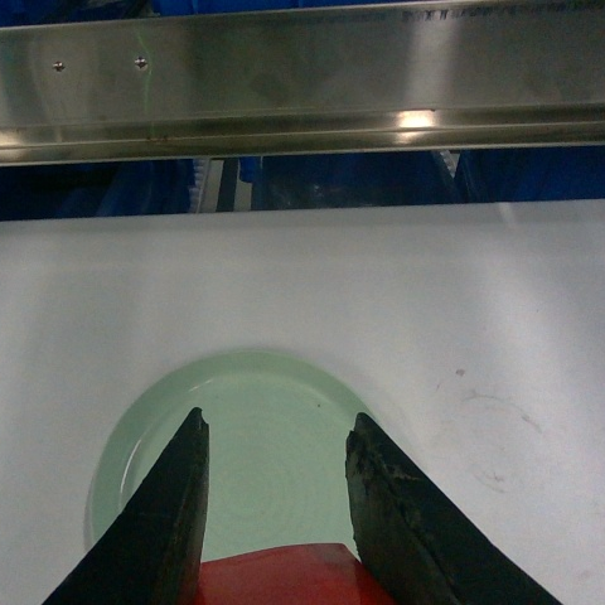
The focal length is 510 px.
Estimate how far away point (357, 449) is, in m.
0.091
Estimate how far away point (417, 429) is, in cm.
33.0
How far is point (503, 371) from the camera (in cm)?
35.3
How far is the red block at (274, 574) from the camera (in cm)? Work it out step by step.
Physical span ≈ 2.9 cm
Edge pixels: (199, 574), (368, 574)
Apparent span = 368 - 199 = 169 px
Depth = focal length · physical span / apparent span = 510 · 2.9 / 169 = 8.8 cm
